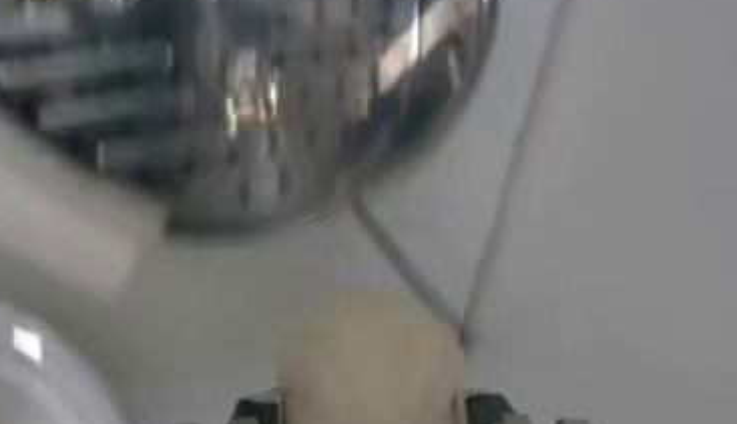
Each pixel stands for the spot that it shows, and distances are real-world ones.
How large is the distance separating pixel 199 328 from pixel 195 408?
0.193 feet

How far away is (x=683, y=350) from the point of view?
2.357ft

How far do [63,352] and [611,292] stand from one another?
51.6 centimetres

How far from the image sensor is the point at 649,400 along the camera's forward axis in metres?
0.685

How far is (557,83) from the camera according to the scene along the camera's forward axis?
26.49 inches

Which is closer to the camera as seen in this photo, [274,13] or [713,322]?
[274,13]

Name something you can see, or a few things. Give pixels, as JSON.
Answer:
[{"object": "steamer", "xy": [195, 37]}]

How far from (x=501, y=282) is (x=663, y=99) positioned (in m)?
0.299

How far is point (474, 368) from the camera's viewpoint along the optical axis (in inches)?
23.30

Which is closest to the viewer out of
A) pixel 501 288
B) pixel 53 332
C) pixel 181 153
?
pixel 181 153

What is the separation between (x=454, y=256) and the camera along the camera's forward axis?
0.596 metres

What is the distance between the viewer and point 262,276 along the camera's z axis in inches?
20.08

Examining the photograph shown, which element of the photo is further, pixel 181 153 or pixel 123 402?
pixel 123 402

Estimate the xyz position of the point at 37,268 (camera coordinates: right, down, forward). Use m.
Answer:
(-0.225, 0.038, 0.436)

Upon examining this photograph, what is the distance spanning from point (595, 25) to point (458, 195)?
0.825 feet

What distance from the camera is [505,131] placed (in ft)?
2.095

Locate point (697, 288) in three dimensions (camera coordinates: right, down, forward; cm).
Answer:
(36.3, 8.5, 74.0)

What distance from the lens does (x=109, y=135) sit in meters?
0.334
